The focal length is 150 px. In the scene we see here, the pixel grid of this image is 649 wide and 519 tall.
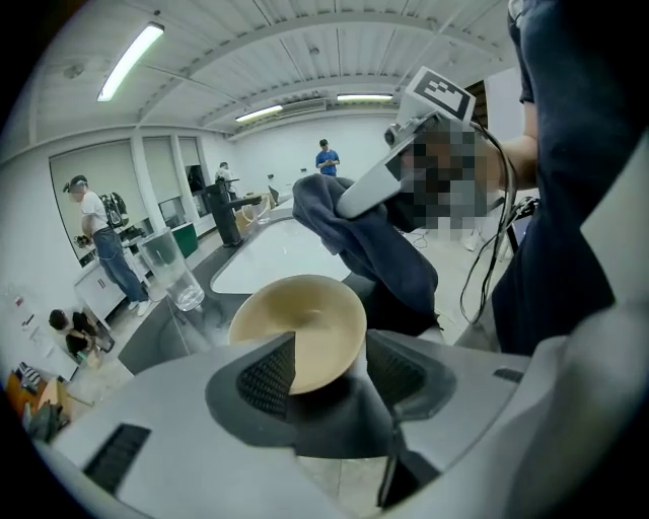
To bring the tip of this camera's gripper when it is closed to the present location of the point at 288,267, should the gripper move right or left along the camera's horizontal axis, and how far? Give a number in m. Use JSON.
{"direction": "left", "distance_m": 0.085}

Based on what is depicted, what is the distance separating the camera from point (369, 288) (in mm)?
223

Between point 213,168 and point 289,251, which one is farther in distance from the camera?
point 213,168

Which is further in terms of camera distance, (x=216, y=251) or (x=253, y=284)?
(x=216, y=251)

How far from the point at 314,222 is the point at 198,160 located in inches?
201.33

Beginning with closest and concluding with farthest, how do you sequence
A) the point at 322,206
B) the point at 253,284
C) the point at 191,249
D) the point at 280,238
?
the point at 322,206 → the point at 253,284 → the point at 280,238 → the point at 191,249

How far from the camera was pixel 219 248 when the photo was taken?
0.411 metres

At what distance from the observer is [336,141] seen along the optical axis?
3786 millimetres

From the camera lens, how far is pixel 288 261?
0.328 m

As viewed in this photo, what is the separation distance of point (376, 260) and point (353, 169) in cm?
486.0

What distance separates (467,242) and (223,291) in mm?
2948

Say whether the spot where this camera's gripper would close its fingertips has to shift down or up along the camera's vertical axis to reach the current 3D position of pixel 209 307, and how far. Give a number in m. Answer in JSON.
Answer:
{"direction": "down", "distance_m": 0.030}

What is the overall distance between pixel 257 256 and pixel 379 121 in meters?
5.147

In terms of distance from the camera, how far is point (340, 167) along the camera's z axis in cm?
417.7

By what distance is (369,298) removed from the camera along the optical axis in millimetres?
206

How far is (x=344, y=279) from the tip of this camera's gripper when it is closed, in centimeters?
14.0

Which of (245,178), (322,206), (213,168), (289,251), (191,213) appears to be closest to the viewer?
(322,206)

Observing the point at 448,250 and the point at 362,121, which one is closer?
the point at 448,250

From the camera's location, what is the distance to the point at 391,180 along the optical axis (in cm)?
11.1

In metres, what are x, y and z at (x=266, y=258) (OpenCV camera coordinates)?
(-0.143, 0.001, 0.351)

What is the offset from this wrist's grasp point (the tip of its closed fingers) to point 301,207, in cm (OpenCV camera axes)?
(-3.2, -10.4, 3.7)

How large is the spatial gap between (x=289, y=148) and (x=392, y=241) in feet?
17.075

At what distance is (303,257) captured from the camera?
0.331m

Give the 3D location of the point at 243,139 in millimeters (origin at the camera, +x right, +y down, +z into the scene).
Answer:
(-2619, -3803, 3808)

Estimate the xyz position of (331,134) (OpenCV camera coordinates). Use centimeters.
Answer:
(14.3, -356.2, 368.5)

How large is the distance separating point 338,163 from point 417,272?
3917 mm

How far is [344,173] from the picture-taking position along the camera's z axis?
4.252 meters
